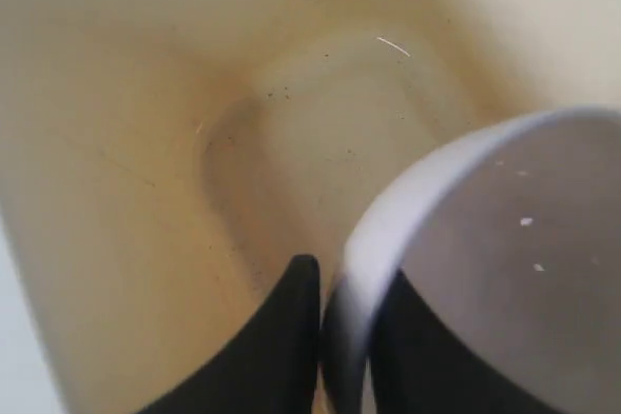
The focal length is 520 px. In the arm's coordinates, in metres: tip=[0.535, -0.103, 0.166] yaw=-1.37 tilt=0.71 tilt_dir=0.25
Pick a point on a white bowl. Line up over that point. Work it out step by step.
White bowl: at (548, 242)
Spot straight below the gripper: (343, 292)
Gap right in the picture ~ 0.063 m
Gap up in the picture ~ 0.019 m
Picture right, in the arm's axes = (cos(yaw), sin(yaw)) = (cos(-1.37), sin(-1.37)) = (0.199, -0.980)
Picture up, in the arm's axes = (-sin(yaw), cos(yaw)) = (0.980, 0.199)
Move = gap right * picture right + gap up * picture up = 0.063 * (0.199, -0.980) + 0.019 * (0.980, 0.199) = (0.031, -0.058) m
Goal = tip + move = (0.535, -0.103) + (0.031, -0.058) = (0.566, -0.161) m
Length of the move = sqrt(0.031**2 + (-0.058)**2) = 0.066 m
Lined up before moving (within 0.02 m)? 0.066 >= 0.02, so no
